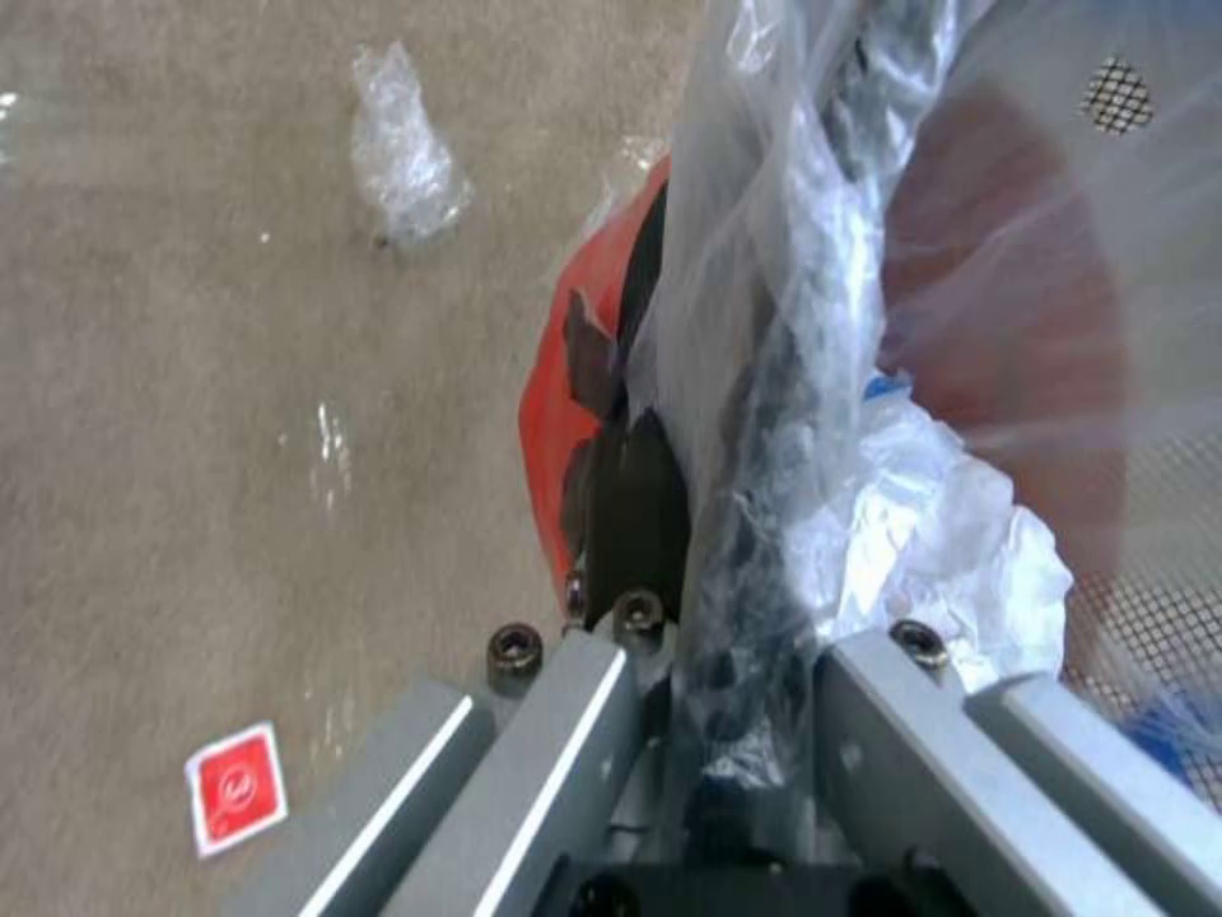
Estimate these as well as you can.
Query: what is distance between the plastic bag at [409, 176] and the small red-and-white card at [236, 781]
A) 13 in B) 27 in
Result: A) 13 in
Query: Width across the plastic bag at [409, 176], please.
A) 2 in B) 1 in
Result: A) 2 in
